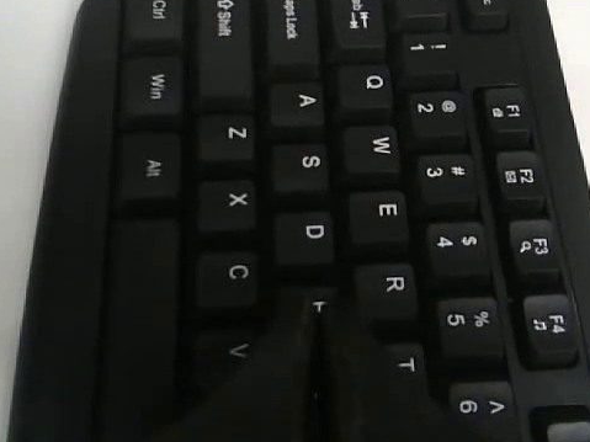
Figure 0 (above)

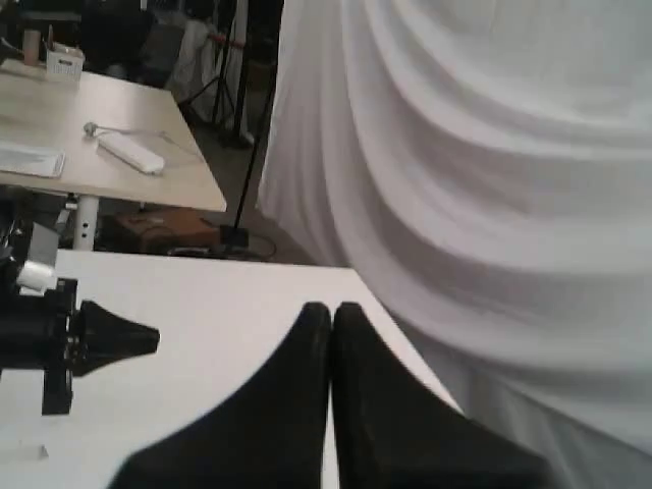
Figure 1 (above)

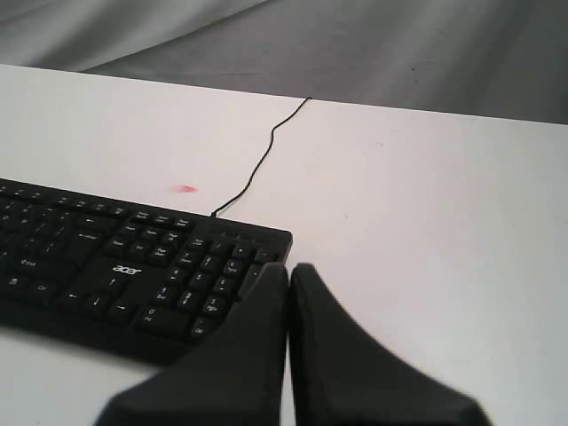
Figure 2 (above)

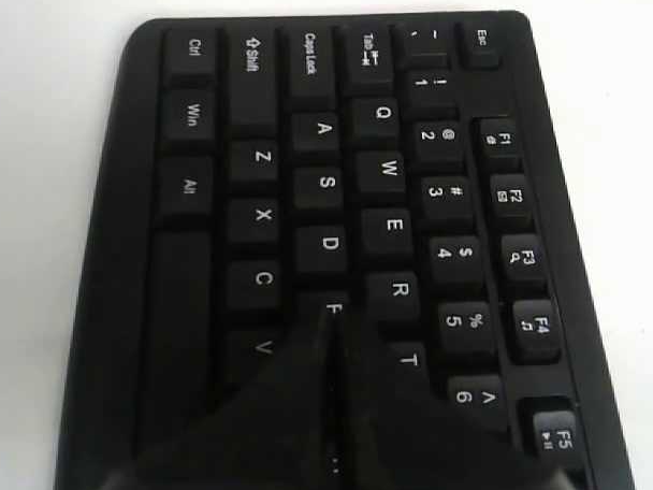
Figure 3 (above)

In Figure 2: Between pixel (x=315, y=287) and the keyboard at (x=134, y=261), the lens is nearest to pixel (x=315, y=287).
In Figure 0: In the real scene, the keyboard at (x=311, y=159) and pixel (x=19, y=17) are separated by 0.106 m, point to point.
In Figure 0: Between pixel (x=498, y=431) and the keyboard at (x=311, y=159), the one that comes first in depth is pixel (x=498, y=431).
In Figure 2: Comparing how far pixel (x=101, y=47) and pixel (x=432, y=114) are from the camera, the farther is pixel (x=101, y=47).
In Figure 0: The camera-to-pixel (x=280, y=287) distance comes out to 0.147 m.
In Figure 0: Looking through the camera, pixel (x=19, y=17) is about 0.190 m away.
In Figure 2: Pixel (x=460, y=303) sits 0.350 m from the camera.
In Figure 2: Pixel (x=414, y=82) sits 1.191 m from the camera.
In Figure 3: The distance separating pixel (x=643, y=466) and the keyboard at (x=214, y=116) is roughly 0.164 m.
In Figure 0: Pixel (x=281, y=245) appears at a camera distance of 0.149 m.
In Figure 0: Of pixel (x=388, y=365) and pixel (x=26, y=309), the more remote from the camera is pixel (x=26, y=309).
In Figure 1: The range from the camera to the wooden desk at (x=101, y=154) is 1.433 m.
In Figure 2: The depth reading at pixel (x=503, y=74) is 1.138 m.
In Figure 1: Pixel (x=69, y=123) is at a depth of 1.596 m.
